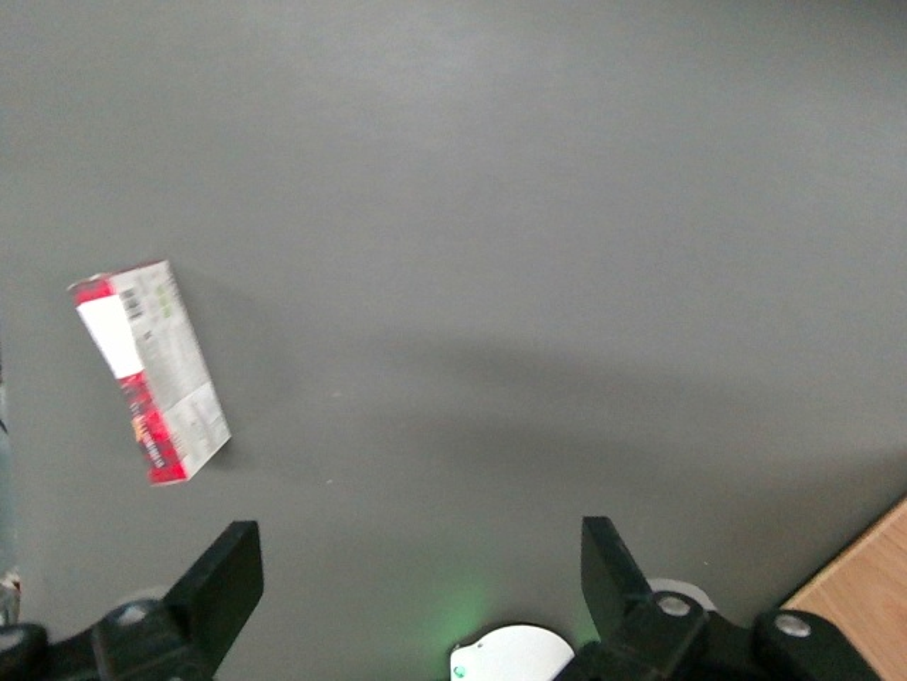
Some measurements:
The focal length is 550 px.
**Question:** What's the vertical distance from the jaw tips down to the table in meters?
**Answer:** 0.435

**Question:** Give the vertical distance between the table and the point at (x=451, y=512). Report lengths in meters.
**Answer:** 0.000

